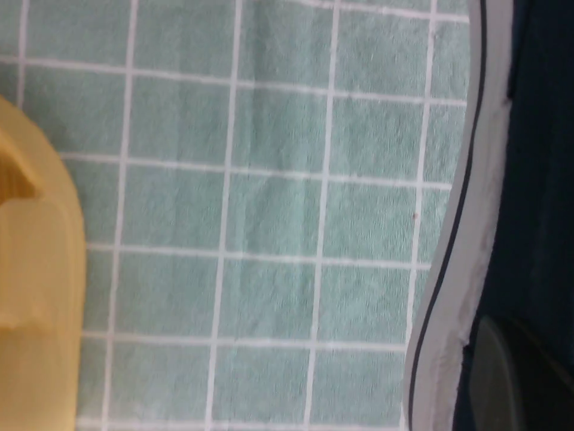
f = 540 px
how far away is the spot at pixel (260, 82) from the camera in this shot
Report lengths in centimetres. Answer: Estimated at 26.0 centimetres.
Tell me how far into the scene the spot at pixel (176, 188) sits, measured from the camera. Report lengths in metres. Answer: Depth: 0.259 metres.
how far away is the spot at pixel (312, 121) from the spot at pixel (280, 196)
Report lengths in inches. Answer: Around 1.6 inches.
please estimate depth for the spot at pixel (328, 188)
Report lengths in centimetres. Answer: Around 26.3 centimetres.
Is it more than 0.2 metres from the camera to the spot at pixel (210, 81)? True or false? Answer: true
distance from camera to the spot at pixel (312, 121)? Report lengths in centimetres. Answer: 26.2 centimetres from the camera.
